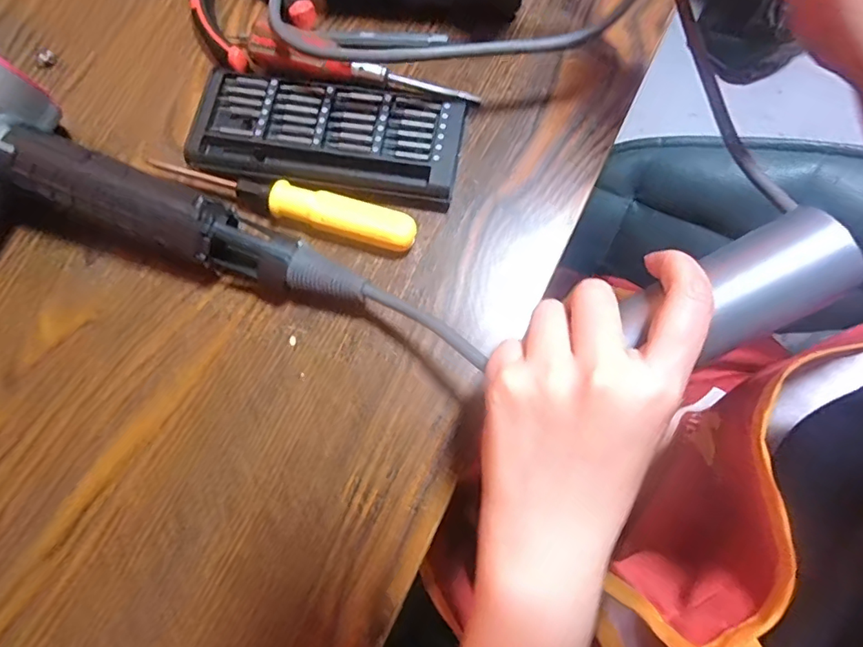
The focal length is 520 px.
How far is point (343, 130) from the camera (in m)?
0.295
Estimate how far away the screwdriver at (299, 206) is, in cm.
29.2
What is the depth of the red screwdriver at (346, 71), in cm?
30.8
